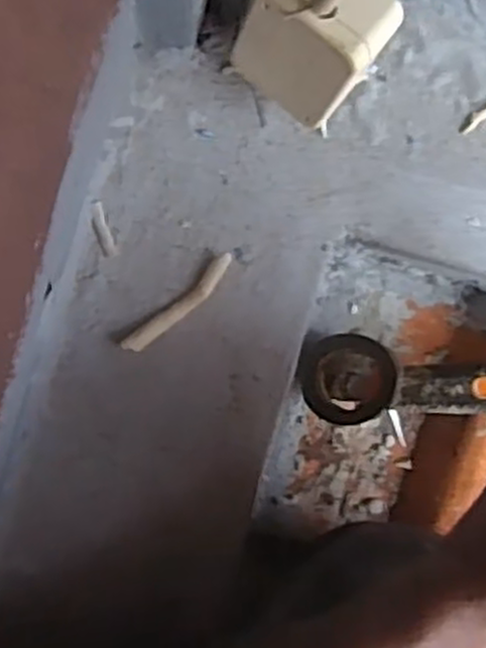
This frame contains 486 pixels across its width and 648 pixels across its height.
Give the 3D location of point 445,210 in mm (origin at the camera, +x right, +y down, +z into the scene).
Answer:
(109, -62, 444)

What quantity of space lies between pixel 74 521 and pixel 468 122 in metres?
0.305

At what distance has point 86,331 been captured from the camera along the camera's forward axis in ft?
1.385

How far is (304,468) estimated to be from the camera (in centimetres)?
52.9

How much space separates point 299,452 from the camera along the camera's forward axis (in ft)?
1.731

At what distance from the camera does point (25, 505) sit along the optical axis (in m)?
0.432

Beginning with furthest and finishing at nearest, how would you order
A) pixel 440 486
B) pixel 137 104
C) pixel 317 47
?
pixel 440 486 > pixel 137 104 > pixel 317 47

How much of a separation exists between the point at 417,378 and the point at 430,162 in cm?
13.4

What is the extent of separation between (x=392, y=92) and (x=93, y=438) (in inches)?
9.73

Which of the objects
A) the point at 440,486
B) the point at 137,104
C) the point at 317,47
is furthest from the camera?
the point at 440,486

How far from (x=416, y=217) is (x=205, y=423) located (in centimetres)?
16.3

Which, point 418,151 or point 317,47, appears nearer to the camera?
point 317,47

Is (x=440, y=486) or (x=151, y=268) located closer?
(x=151, y=268)

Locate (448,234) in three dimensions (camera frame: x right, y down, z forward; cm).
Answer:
(11.1, -4.9, 44.6)

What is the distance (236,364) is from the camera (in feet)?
1.456

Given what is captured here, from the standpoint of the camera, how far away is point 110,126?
1.309ft

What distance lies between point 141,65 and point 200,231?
90 millimetres

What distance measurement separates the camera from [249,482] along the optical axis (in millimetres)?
458

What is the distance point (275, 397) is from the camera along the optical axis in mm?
453

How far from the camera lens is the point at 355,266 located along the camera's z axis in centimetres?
51.9

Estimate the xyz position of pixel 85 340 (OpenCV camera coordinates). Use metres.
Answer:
(-0.085, 0.009, 0.424)

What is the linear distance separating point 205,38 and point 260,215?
0.096 meters
